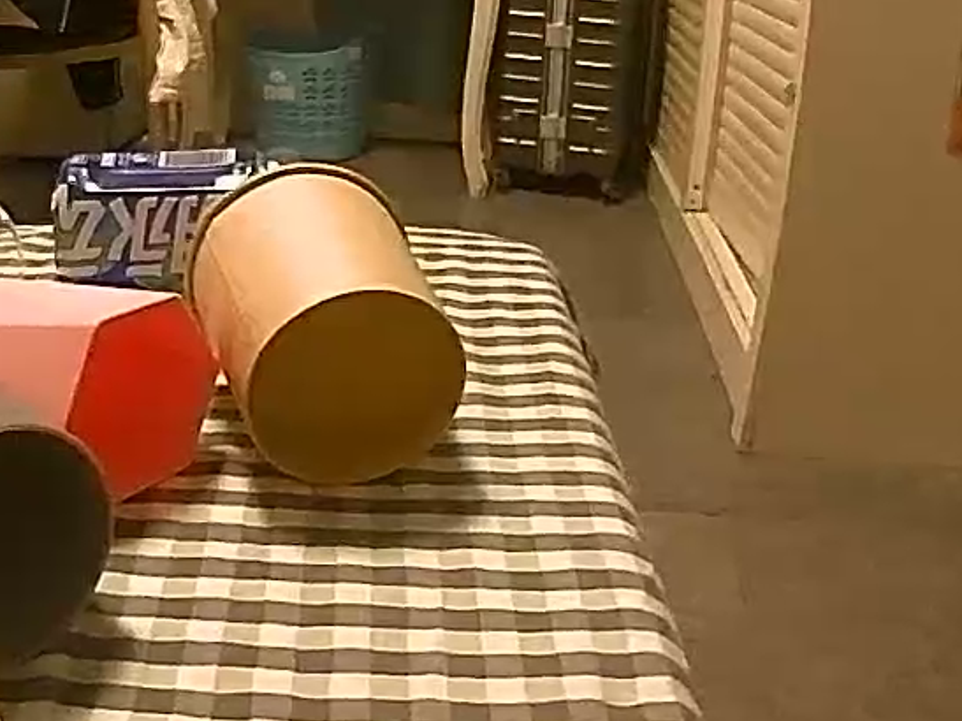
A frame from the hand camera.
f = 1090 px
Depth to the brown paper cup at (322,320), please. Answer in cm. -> 32.6 centimetres
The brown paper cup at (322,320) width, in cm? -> 6.9 centimetres
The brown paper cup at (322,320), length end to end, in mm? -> 115 millimetres
